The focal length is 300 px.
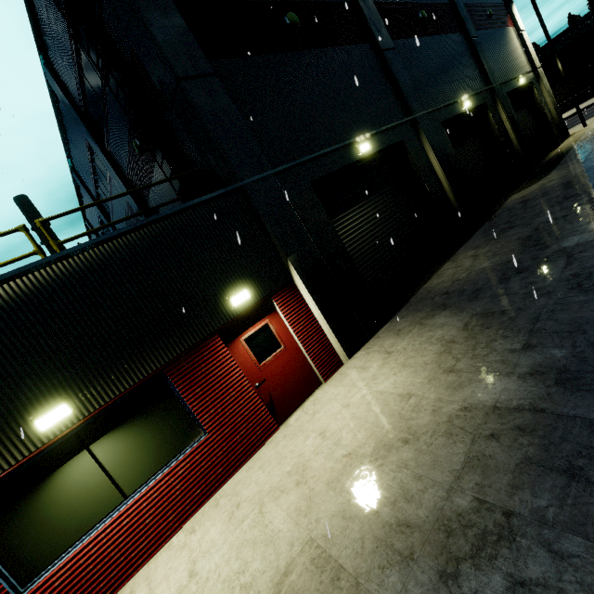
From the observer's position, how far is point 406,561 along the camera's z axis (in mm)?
2777

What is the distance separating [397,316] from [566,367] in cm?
456

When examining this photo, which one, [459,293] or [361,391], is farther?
[459,293]

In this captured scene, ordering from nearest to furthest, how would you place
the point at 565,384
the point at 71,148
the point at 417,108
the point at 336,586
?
the point at 336,586
the point at 565,384
the point at 417,108
the point at 71,148

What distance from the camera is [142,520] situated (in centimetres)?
494

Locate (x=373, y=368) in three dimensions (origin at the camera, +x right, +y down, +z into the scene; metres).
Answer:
(1.65, 1.53, 6.39)

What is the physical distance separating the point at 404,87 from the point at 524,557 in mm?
13026

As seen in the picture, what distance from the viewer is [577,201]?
8.56 metres

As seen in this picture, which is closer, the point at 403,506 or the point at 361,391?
the point at 403,506

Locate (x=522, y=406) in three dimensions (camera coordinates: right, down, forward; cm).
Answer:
(271, 132, 358)

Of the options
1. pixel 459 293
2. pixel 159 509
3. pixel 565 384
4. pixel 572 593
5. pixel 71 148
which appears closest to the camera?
pixel 572 593

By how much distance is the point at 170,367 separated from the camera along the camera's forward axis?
5543mm

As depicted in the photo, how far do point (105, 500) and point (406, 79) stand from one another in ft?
48.4

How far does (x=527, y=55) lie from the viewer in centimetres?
1906

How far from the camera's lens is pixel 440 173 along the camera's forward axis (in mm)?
11211

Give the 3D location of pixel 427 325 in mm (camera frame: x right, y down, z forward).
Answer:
(2984, 648, 6797)

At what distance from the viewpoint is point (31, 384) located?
4.54 metres

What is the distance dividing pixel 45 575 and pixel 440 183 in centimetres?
1420

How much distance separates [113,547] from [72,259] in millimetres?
4701

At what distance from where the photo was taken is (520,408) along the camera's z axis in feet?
11.7

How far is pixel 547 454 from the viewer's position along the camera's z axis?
9.67 feet

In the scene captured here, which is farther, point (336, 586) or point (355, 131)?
point (355, 131)

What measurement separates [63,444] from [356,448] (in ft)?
15.1
